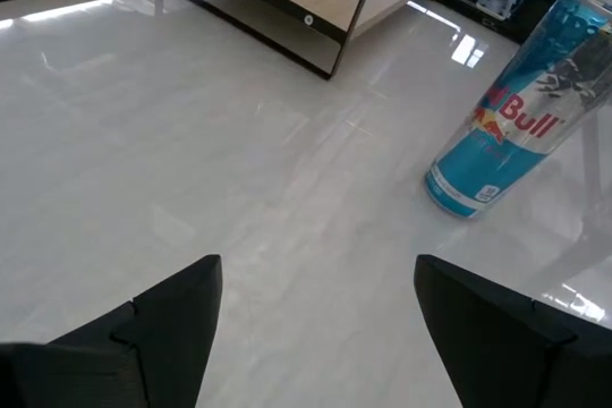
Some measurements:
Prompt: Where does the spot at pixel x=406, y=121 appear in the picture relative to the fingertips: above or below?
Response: above

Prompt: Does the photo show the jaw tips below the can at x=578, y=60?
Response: yes

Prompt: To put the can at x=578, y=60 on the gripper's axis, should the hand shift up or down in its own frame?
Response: up

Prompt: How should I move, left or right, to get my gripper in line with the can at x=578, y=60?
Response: right

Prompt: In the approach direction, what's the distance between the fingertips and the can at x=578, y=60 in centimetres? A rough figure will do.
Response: 10 centimeters

